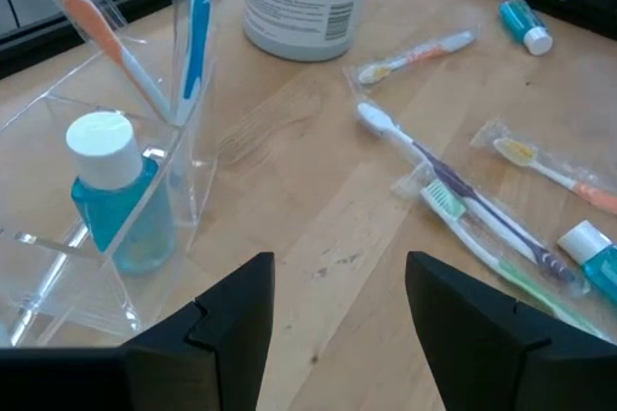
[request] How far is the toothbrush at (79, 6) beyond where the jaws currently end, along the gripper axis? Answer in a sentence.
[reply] Measured along the approach axis, the fingertips are short of the toothbrush at (79, 6) by 3.6 inches.
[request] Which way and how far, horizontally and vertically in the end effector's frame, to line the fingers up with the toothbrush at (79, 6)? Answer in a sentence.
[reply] It's 4.2 inches to the left and 3.0 inches up in the gripper's frame.
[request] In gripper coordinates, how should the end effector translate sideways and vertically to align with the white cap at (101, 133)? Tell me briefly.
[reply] You'd move 3.3 inches to the left and 1.1 inches up.
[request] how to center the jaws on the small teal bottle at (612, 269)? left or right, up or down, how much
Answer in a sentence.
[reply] For a straight-on approach to the small teal bottle at (612, 269), shift the end effector 6.9 inches to the right and 2.5 inches down.
